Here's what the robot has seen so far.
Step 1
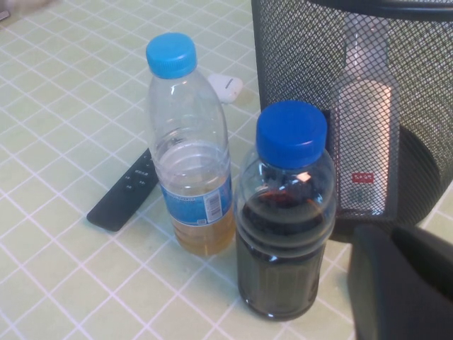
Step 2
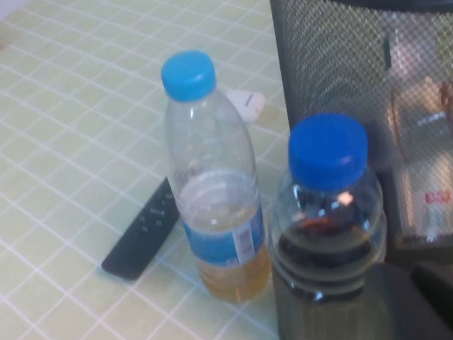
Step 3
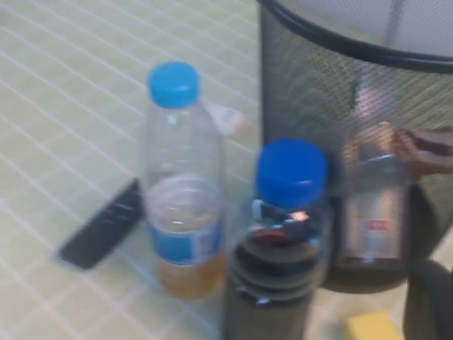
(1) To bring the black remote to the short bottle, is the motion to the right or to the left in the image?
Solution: Right.
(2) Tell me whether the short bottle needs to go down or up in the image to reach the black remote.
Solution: Down.
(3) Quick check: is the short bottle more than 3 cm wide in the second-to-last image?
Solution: Yes.
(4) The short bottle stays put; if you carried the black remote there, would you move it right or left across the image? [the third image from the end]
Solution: Right.
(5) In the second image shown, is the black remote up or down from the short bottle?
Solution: Down.
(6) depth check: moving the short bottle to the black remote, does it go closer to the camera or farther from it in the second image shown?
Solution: Farther.
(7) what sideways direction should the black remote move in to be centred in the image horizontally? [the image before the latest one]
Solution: Right.
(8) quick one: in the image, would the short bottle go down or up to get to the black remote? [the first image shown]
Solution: Down.
